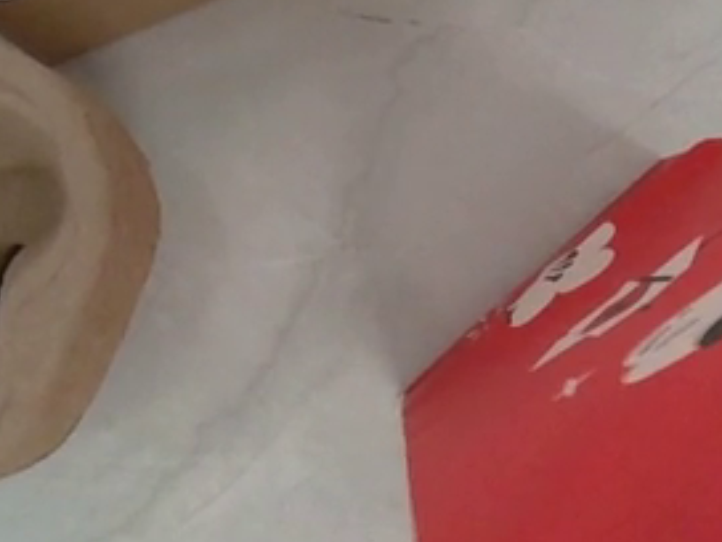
> Measure the spot at pixel x=503, y=126 to the spot at pixel x=617, y=213, straight line. I need it in centimetres.
roughly 5.2 centimeters
> What's the depth of the spot at pixel x=617, y=213 in this frame? I need it in centimetres.
roughly 28.8 centimeters
> Checking: how far is the spot at pixel x=229, y=423 from the spot at pixel x=590, y=17? I need it in centimetres.
roughly 16.6 centimeters
> the depth at the spot at pixel x=229, y=423? I need it in centimetres.
roughly 32.1 centimeters
> So how far away from us is the spot at pixel x=654, y=139 in this picture? I need it in centimetres.
roughly 32.1 centimeters
